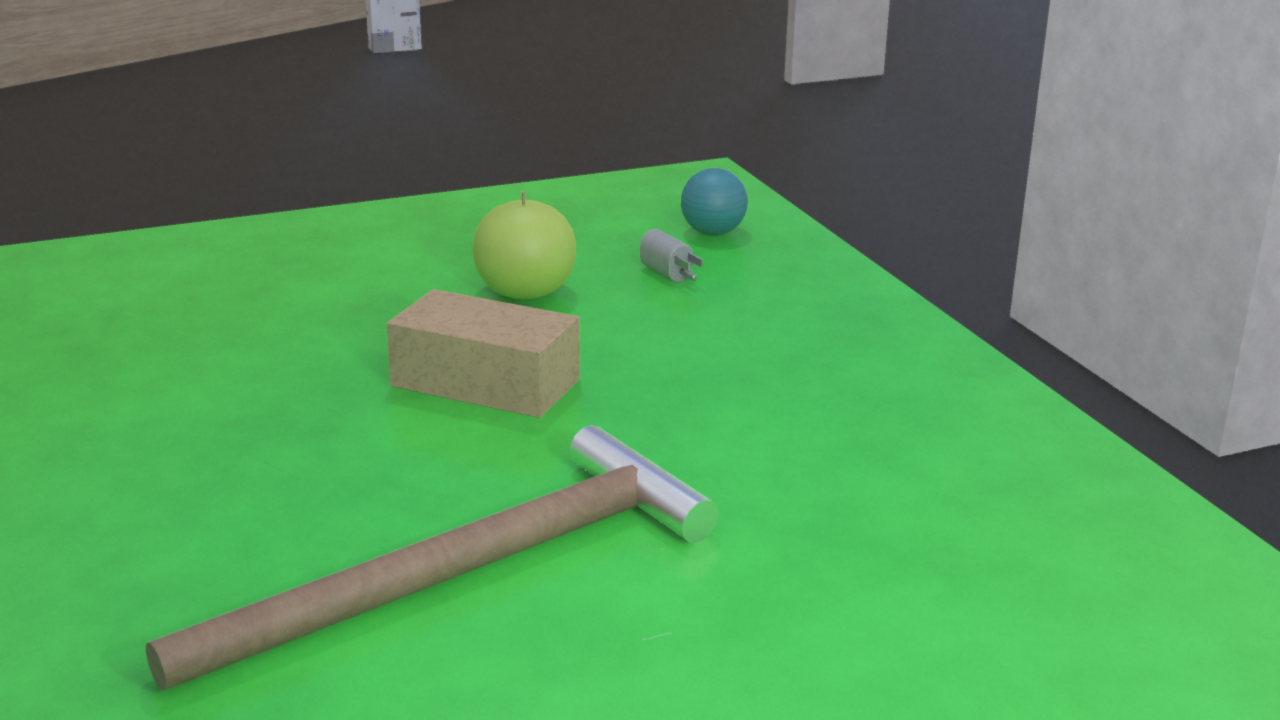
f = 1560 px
Compared to the box near (x=484, y=352), how much farther from the lens is the ball near (x=714, y=201)? 0.27 m
Let me know the depth of the hammer near (x=440, y=559). 0.83 m
How much distance separates the camera from the spot at (x=701, y=509)? 0.88 m
